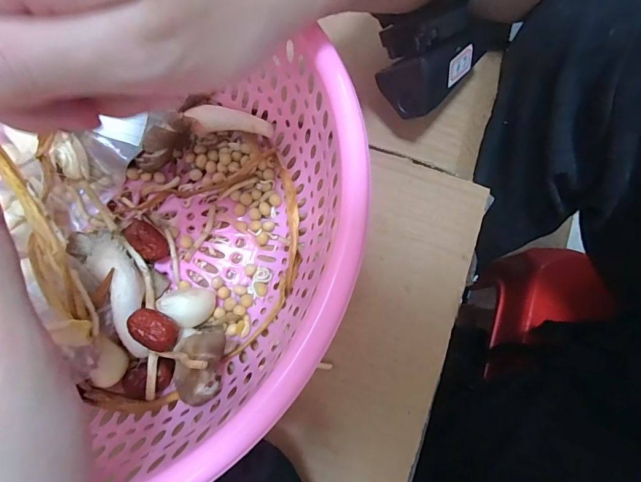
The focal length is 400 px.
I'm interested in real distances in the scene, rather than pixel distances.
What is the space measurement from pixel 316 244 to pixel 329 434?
10.3 centimetres

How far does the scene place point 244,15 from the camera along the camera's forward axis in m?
0.124

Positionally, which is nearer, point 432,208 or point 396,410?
point 396,410

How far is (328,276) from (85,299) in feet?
0.443

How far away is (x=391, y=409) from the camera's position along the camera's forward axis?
8.47 inches

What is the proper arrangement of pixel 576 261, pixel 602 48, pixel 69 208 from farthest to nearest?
pixel 576 261 → pixel 69 208 → pixel 602 48

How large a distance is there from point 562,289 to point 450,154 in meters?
0.388

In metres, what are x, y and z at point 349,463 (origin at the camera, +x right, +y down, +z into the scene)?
(0.015, 0.117, 0.210)

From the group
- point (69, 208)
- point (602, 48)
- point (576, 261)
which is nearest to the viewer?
point (602, 48)

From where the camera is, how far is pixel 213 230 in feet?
0.785

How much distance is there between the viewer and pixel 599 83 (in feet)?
0.719

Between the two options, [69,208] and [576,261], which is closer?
[69,208]

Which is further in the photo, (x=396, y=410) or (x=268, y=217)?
(x=268, y=217)

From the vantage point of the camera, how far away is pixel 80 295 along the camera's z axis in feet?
0.666

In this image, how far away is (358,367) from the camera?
222 millimetres

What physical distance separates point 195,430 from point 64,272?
0.106 m

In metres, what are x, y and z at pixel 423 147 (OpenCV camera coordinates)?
(0.063, -0.057, 0.245)

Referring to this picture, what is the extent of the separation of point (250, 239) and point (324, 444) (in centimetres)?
12.1

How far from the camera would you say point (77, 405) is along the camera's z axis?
0.123 meters

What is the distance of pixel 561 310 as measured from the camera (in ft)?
1.692

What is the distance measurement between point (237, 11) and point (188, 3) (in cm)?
1.6

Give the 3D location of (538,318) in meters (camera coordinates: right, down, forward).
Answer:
(0.286, 0.102, 0.524)

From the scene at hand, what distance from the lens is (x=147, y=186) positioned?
9.38 inches
